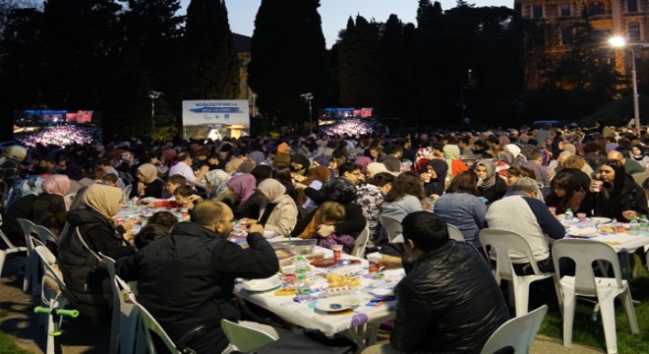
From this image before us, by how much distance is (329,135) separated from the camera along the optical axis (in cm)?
2934

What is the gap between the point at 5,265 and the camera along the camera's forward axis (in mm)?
8680

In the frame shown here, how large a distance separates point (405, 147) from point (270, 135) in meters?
21.6

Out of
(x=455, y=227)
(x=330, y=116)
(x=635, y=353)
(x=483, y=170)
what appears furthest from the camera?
(x=330, y=116)

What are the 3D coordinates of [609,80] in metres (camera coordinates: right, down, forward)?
(23.11, -7.86, 48.56)

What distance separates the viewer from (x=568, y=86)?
50.8m

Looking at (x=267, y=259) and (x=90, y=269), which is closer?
(x=267, y=259)

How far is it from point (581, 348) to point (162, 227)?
3704 millimetres

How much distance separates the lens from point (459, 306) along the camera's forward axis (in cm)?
313

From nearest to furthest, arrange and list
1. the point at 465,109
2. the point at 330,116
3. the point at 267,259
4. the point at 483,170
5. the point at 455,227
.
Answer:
1. the point at 267,259
2. the point at 455,227
3. the point at 483,170
4. the point at 330,116
5. the point at 465,109

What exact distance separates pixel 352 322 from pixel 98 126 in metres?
27.2

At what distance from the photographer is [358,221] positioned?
19.5 ft

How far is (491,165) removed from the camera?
816 centimetres

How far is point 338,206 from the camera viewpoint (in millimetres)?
5844

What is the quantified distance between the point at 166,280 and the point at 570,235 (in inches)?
158

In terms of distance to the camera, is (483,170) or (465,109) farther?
(465,109)

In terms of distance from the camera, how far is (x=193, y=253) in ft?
12.1

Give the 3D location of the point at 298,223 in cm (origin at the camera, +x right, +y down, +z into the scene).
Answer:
(-27, 48, 619)

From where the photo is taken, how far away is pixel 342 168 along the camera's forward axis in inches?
321

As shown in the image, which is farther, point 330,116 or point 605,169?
point 330,116

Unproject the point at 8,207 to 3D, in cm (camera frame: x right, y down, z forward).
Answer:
(-403, 39, 762)

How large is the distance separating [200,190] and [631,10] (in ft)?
246

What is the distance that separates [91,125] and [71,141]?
1250mm
